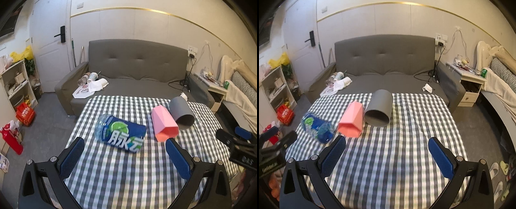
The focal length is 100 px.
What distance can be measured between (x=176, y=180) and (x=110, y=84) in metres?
0.926

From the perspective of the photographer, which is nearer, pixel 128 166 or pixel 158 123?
pixel 128 166

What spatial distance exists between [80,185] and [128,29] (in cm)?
127.5

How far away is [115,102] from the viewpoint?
37.6 cm

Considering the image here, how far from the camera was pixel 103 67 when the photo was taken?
1.017 meters

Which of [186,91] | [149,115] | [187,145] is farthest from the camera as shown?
[186,91]

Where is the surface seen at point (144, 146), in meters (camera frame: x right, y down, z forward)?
(0.050, 0.093, 0.241)

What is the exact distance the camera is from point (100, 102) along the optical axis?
0.376m

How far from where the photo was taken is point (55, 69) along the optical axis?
3.823 feet

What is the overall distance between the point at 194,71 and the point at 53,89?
2.299 metres

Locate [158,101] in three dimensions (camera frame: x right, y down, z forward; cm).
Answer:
(14.0, -3.7, 39.3)

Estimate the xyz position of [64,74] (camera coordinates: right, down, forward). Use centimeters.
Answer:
(-91.1, -53.7, 122.2)

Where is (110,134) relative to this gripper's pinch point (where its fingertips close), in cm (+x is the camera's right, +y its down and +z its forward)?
(-2.9, 1.5, 7.1)

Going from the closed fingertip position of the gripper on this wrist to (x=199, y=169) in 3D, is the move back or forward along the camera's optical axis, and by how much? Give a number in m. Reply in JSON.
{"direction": "back", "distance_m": 0.081}

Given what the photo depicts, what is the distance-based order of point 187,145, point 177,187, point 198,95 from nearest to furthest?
1. point 177,187
2. point 187,145
3. point 198,95

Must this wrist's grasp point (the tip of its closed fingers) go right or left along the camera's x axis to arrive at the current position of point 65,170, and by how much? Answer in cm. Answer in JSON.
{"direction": "left", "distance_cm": 4.9}

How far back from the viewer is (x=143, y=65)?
3.215 ft

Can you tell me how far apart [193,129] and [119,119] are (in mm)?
254

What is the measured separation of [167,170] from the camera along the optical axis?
185 mm

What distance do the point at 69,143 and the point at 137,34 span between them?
1.175 metres

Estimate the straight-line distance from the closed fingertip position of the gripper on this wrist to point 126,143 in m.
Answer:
0.073

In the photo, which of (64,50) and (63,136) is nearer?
(63,136)

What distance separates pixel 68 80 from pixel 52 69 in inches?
34.04

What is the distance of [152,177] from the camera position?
0.175 m

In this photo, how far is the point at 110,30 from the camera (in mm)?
850

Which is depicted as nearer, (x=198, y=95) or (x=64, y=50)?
(x=198, y=95)

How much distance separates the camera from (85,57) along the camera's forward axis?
1062 millimetres
